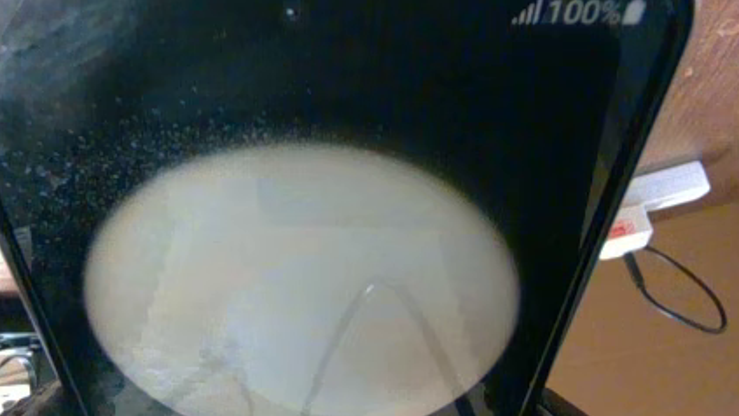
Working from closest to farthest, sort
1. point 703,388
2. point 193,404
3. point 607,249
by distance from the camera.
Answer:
1. point 193,404
2. point 607,249
3. point 703,388

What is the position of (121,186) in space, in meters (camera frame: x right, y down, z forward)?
(-0.029, -0.003, 0.063)

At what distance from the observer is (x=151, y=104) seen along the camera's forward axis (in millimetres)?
58

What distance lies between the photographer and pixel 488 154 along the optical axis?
0.214 ft

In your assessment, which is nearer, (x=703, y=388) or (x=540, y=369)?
(x=540, y=369)

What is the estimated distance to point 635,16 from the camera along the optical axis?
0.057 metres

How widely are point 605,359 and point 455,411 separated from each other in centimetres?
86.5

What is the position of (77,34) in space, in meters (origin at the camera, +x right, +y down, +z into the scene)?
(-0.029, -0.017, 0.054)

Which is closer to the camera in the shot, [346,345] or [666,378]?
[346,345]

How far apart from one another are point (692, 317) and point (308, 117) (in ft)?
3.081

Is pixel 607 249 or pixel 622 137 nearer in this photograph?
pixel 622 137

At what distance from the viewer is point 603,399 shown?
850mm

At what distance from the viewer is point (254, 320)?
0.076 m

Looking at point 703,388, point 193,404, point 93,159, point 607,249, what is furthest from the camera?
point 703,388

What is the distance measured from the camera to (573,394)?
2.829ft

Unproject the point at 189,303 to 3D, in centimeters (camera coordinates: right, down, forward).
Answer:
(-2.4, 1.3, 7.3)

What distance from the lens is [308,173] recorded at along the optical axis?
0.212 feet

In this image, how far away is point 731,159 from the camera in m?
0.539

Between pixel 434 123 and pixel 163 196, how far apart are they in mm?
32

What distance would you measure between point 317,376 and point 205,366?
0.016 m

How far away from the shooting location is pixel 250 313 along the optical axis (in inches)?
2.96

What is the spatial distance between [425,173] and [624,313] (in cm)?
90.5

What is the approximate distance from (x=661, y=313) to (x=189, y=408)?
35.83 inches
